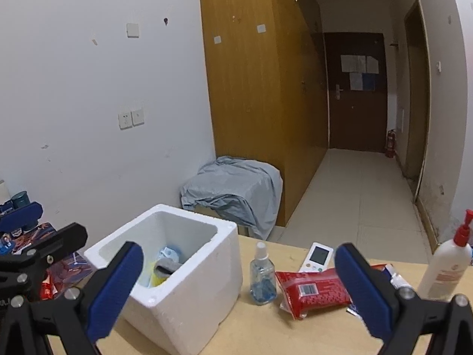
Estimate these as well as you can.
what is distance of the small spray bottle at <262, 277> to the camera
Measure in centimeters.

About 34.7 cm from the camera.

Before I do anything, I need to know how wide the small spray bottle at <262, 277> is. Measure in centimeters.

4.1 cm

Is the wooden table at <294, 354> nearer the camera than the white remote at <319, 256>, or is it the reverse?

The wooden table, by the look of it.

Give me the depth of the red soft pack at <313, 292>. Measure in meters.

The camera is 0.313 m from the red soft pack at <313, 292>.

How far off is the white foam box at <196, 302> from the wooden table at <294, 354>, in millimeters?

About 171 mm, straight-line.

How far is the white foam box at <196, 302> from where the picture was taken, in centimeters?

That's 26.1 cm.

